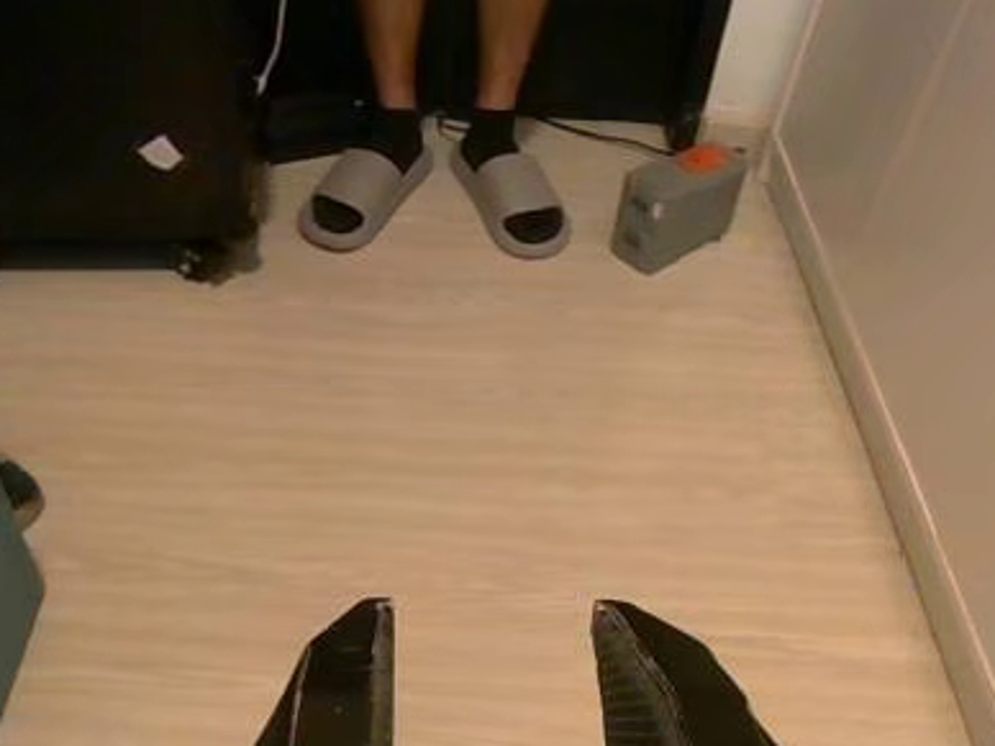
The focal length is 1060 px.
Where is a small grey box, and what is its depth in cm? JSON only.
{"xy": [675, 208], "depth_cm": 134.8}
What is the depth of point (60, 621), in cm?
101.9
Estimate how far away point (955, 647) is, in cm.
97.5
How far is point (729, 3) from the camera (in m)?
1.417
